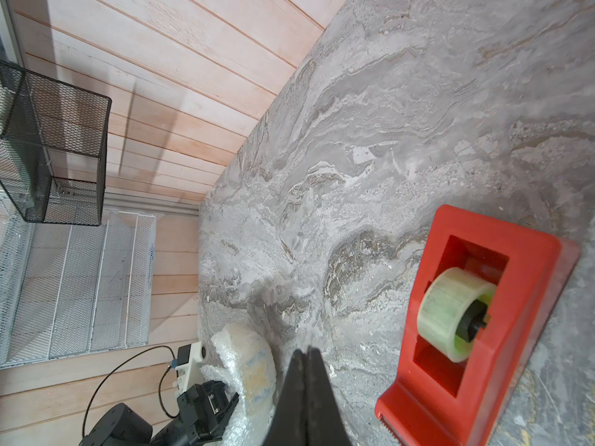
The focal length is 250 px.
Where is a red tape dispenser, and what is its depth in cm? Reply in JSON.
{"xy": [507, 256], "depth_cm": 12.8}
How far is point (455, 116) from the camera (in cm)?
21.5
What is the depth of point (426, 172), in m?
0.232
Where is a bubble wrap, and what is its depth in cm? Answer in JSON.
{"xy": [242, 348], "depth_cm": 34.5}
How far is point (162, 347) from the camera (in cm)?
71.8
